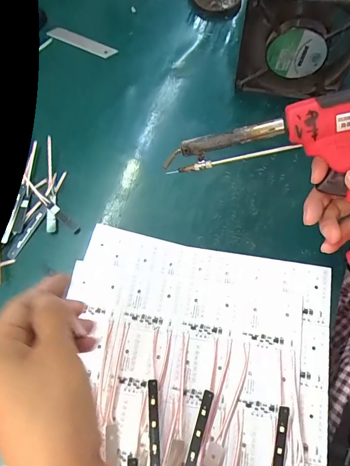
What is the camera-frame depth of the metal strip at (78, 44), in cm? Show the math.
Opposite edges: (49, 30), (113, 55)
Physical size across the view ~ 9.3 cm
Size in pixels = sqrt((113 - 49)**2 + (55 - 30)**2) = 69 px
Focal length ~ 340 px
Depth = focal length * physical size / size in pixels = 340 * 9.3 / 69 = 45.8 cm
